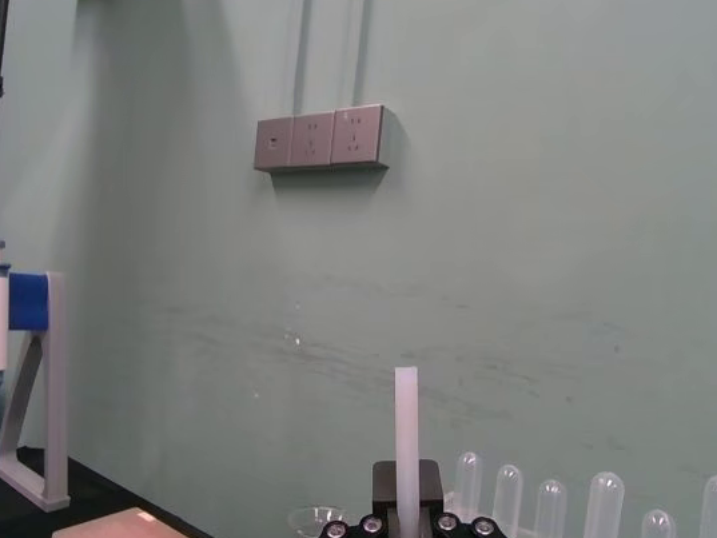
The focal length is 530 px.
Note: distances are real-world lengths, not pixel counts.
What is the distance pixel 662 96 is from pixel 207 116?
0.84m

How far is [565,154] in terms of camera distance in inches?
26.09

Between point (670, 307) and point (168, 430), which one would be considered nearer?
point (670, 307)

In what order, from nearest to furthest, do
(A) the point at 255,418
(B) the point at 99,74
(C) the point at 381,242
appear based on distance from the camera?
(C) the point at 381,242 → (A) the point at 255,418 → (B) the point at 99,74

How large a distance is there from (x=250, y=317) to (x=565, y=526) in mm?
618

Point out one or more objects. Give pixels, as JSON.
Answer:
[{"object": "stirring rod", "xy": [407, 426]}]

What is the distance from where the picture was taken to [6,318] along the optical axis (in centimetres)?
58.9

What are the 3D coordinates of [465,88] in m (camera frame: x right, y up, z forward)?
(0.153, 0.257, 0.755)

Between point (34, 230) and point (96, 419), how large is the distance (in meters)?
0.63

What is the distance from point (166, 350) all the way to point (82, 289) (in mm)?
395

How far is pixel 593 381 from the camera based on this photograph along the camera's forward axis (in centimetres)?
61.6

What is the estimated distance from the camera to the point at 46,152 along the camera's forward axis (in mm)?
1536

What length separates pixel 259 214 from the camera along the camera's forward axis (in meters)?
0.99

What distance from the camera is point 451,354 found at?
72.8 centimetres

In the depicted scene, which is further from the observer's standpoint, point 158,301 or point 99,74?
point 99,74

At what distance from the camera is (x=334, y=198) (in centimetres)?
88.3

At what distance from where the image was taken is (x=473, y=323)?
0.71 metres

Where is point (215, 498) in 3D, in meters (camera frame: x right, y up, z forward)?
(-0.272, -0.438, 0.989)
